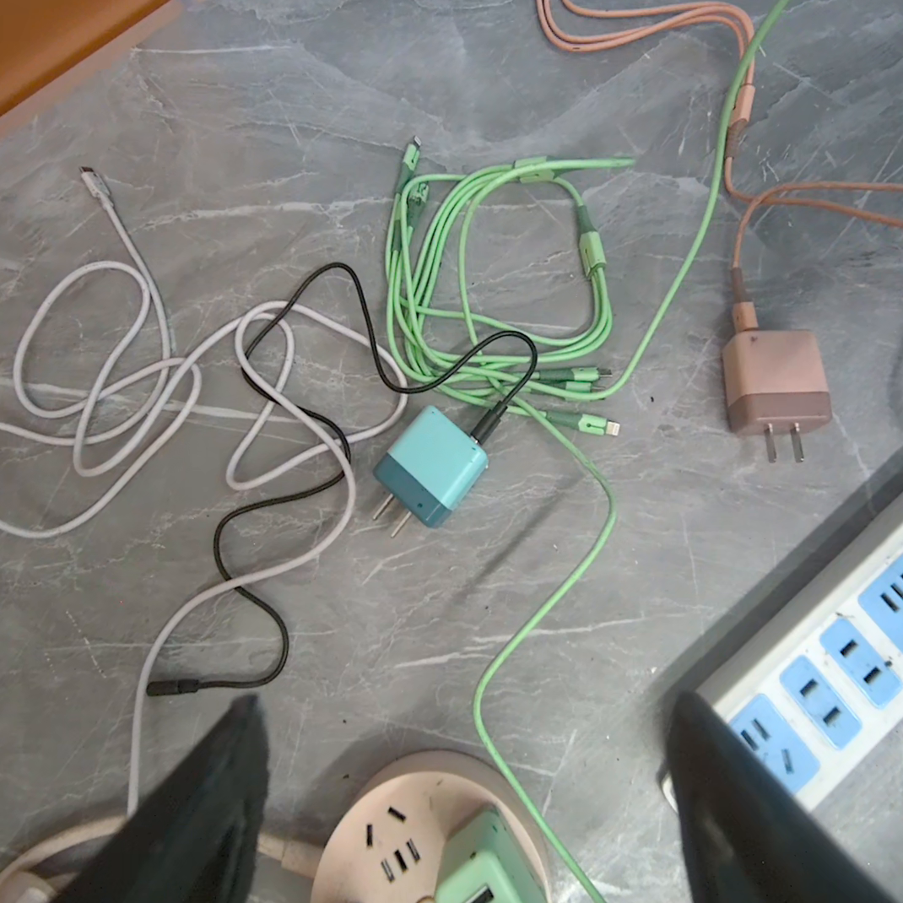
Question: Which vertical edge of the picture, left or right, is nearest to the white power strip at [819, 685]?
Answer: Right

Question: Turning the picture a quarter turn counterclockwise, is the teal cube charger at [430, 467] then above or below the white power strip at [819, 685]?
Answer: Below

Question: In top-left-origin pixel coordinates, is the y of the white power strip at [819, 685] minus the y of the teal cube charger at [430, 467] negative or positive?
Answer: Positive

